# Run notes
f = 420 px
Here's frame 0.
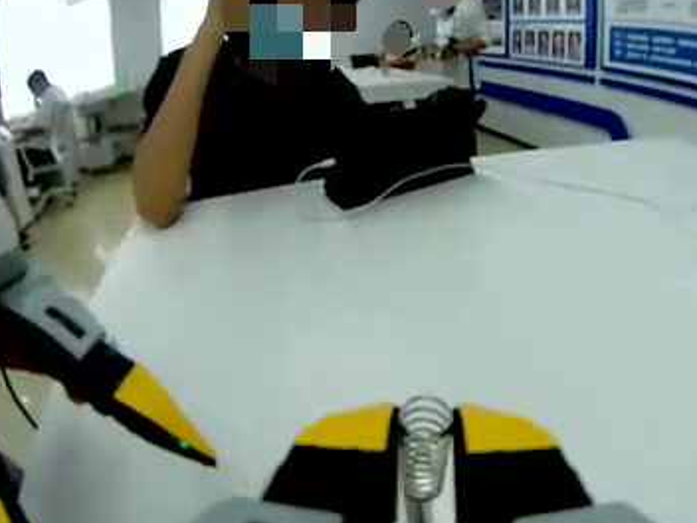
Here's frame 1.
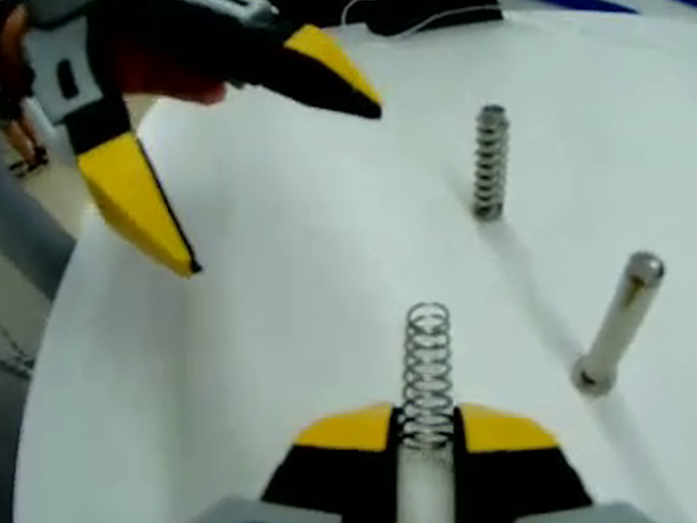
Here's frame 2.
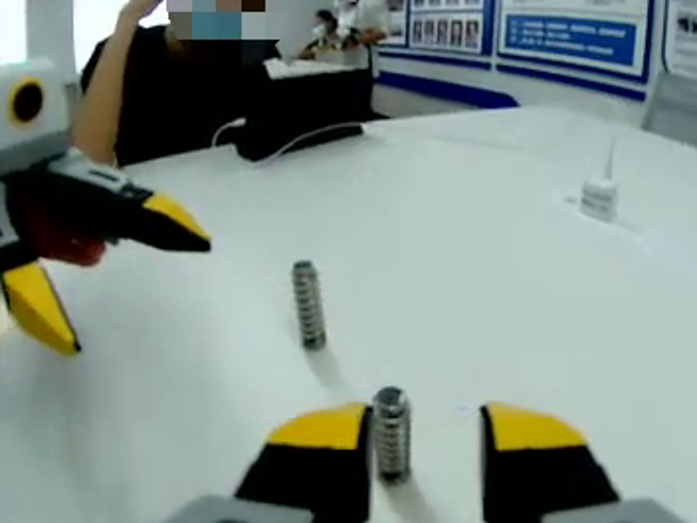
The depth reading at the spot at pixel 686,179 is 0.49m.
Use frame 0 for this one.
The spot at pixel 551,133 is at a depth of 2.90m.
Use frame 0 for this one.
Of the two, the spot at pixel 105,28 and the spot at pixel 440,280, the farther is the spot at pixel 105,28.
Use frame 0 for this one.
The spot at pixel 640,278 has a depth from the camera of 0.32m.
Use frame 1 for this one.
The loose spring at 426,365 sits 0.15m from the camera.
